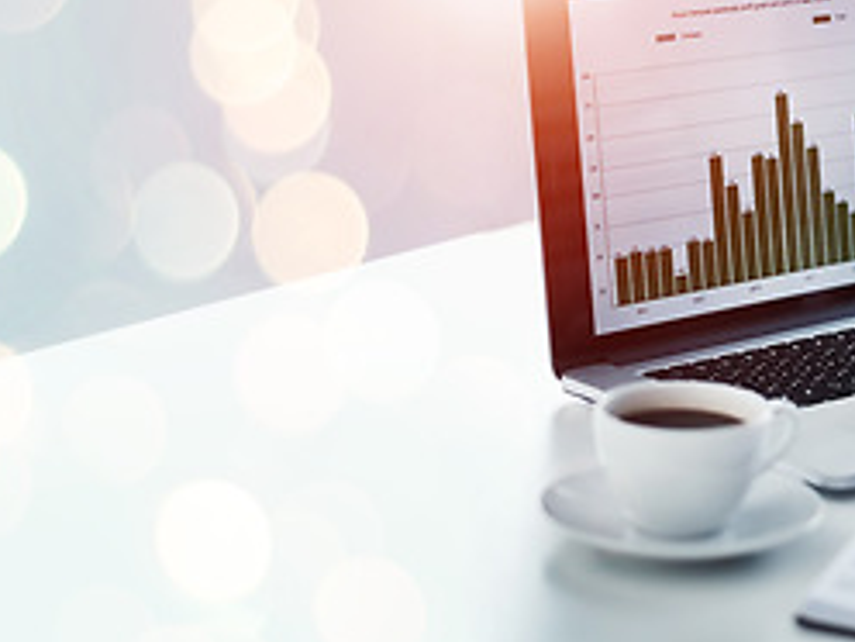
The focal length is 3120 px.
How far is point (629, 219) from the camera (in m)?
1.882
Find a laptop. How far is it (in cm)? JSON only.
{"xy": [780, 205], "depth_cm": 194.2}
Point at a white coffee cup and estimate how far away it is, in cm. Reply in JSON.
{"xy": [687, 450], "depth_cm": 155.7}
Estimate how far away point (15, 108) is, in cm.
247.1
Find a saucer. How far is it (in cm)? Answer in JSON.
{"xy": [736, 536], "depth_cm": 159.3}
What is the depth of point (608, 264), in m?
1.877
